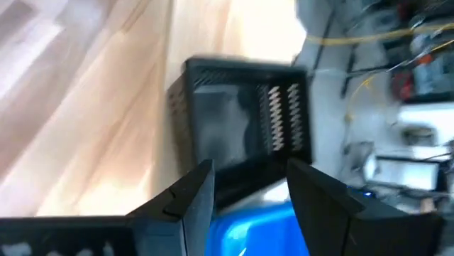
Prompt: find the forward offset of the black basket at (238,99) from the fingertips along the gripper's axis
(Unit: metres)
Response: Approx. 0.168m.

